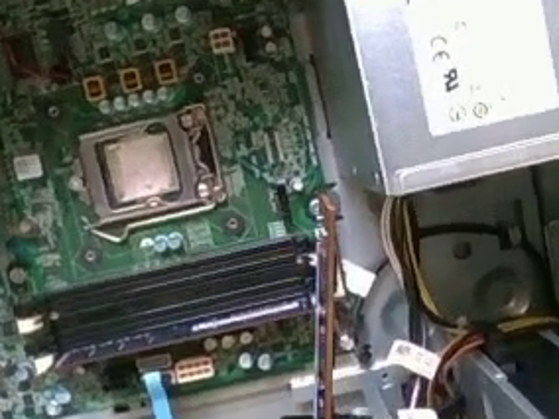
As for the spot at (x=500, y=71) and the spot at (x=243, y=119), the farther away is the spot at (x=243, y=119).
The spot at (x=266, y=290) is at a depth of 0.392 metres.
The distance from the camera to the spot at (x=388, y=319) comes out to 0.414 metres.
